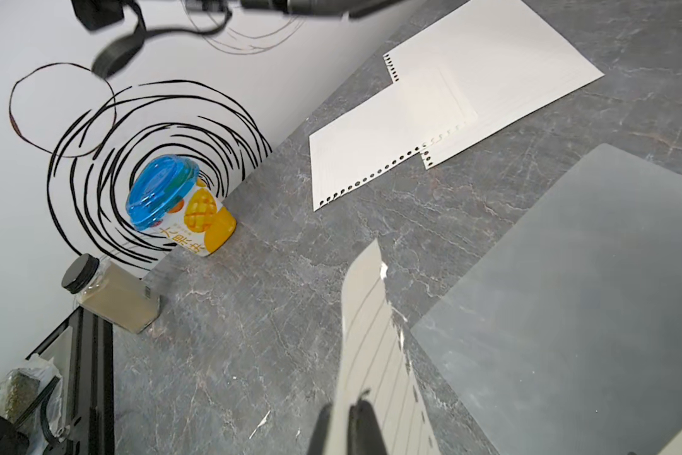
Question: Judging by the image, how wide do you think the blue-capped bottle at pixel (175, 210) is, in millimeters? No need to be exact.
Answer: 89 millimeters

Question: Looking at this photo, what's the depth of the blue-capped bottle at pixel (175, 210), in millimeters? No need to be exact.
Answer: 489 millimeters

